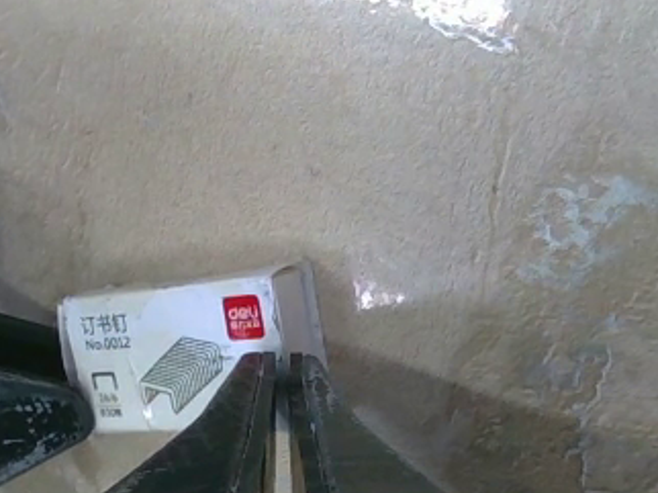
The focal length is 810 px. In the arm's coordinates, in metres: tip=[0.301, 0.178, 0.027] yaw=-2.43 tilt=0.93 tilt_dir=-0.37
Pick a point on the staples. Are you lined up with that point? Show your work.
Staples: at (174, 354)
Spot straight below the gripper: (325, 357)
Gap right in the image ≈ -0.026 m
Gap up in the image ≈ 0.001 m
Image right, in the arm's axes = (cos(yaw), sin(yaw)) = (cos(-2.43), sin(-2.43)) = (-0.757, -0.653)
Image up, in the arm's axes = (-sin(yaw), cos(yaw)) = (0.653, -0.757)
Move = gap right × image right + gap up × image up = -0.026 × (-0.757, -0.653) + 0.001 × (0.653, -0.757) = (0.020, 0.016) m
New position = tip + move = (0.301, 0.178) + (0.020, 0.016) = (0.321, 0.194) m
Length of the move = √(0.020² + 0.016²) = 0.026 m
Lined up (within 0.02 m)? 0.026 ≥ 0.02, so no
